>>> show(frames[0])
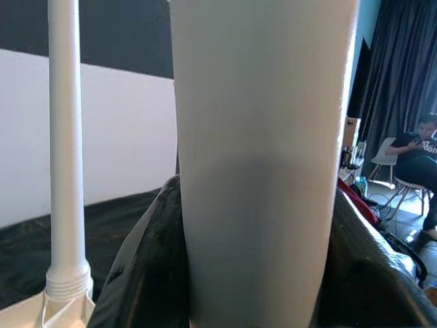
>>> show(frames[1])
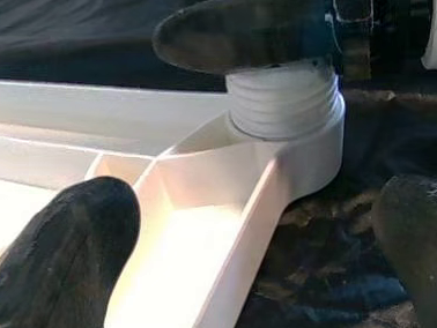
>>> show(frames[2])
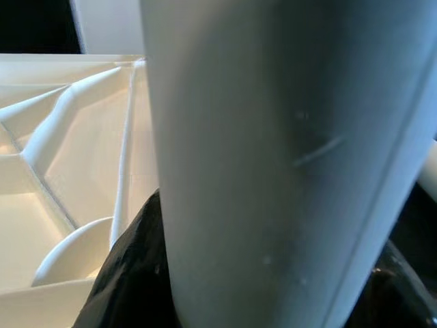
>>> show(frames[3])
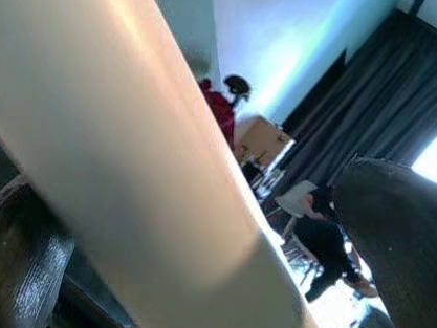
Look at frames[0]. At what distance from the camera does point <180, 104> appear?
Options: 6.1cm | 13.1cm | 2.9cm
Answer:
6.1cm
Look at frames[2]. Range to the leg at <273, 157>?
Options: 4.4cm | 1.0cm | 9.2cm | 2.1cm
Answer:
4.4cm
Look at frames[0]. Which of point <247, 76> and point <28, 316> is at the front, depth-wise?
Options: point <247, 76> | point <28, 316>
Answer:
point <247, 76>
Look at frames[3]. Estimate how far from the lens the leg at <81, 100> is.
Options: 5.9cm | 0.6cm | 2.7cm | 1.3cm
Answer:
5.9cm
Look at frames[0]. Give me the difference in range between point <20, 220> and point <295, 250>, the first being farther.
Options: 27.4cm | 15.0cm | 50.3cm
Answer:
50.3cm
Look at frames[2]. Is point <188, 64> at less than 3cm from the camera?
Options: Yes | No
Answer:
No
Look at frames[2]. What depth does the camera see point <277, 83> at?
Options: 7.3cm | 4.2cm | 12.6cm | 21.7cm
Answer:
4.2cm
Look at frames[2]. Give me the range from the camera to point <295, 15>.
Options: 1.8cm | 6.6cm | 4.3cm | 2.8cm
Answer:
4.3cm
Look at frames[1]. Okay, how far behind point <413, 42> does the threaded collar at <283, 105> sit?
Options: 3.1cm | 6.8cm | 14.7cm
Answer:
3.1cm
